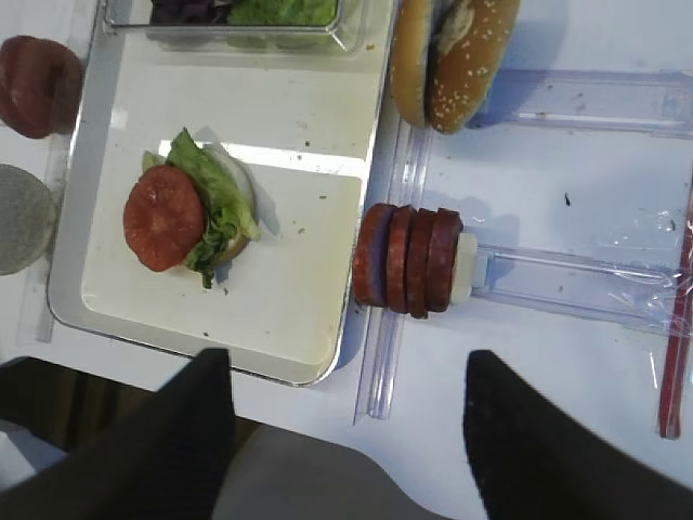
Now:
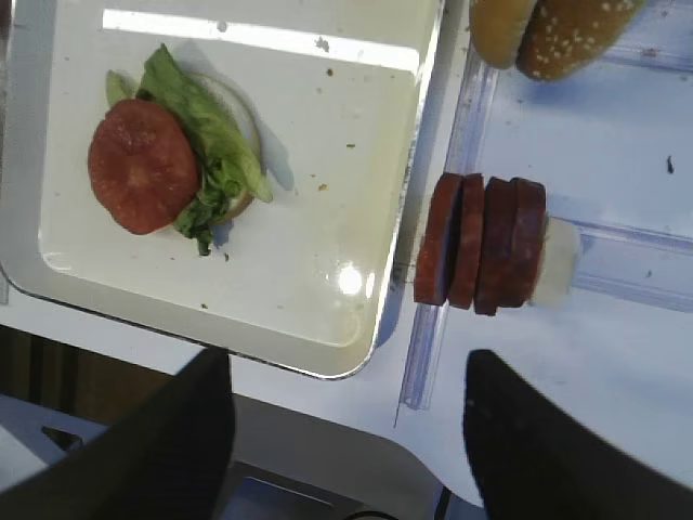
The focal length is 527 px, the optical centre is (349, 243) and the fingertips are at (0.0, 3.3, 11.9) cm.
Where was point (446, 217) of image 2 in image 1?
[377, 230]
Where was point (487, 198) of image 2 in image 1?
[412, 220]
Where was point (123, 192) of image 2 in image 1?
[147, 237]
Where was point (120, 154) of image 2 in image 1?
[147, 207]
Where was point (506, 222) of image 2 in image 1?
[425, 236]
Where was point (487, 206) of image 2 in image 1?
[412, 225]
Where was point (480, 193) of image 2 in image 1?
[405, 215]
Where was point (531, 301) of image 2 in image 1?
[451, 301]
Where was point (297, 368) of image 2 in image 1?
[274, 377]
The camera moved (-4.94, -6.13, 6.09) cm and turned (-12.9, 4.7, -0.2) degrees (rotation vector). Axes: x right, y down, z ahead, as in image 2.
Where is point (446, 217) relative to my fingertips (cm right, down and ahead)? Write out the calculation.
Match in image 1: (377, 230)
Lens distortion: small
Without the rotation = (377, 230) rotated by (12.9, -4.7, 0.2) degrees = (334, 109)
Disparity in x = 334 - 446 = -112 px
Pixels from centre = 334 - 349 = -15 px
Depth = (focal length * move right - pixels from centre * move ahead) / disparity = (527 * (-4.94) - (-15) * 6.09) / (-112) = (-2603.38 - (-91.35)) / (-112) = -2512.03 / (-112) = 22.4 cm
Right of the camera = (x - centre x) * depth / focal length = (446 - 349) * 22.4 / 527 = 4.1 cm
Down from the camera = (y - centre y) * depth / focal length = (217 - 243) * 22.4 / 527 = -1.1 cm
From the fingertips = (right, down, depth) - fingertips = (4.1, -1.1, 22.4) - (0.0, 3.3, 11.9) = (4.1, -4.4, 10.5) cm
Would closing now pinch that exact spot? no
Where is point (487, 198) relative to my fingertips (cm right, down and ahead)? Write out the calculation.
Match in image 1: (412, 220)
Lens distortion: small
Without the rotation = (412, 220) rotated by (12.9, -4.7, 0.2) degrees = (370, 98)
Disparity in x = 370 - 487 = -117 px
Pixels from centre = 370 - 349 = 21 px
Depth = (focal length * move right - pixels from centre * move ahead) / disparity = (527 * (-4.94) - 21 * 6.09) / (-117) = (-2603.38 - 127.89) / (-117) = -2731.27 / (-117) = 23.3 cm
Right of the camera = (x - centre x) * depth / focal length = (487 - 349) * 23.3 / 527 = 6.1 cm
Down from the camera = (y - centre y) * depth / focal length = (198 - 243) * 23.3 / 527 = -2.0 cm
From the fingertips = (right, down, depth) - fingertips = (6.1, -2.0, 23.3) - (0.0, 3.3, 11.9) = (6.1, -5.3, 11.4) cm
Would closing now pinch that exact spot? no
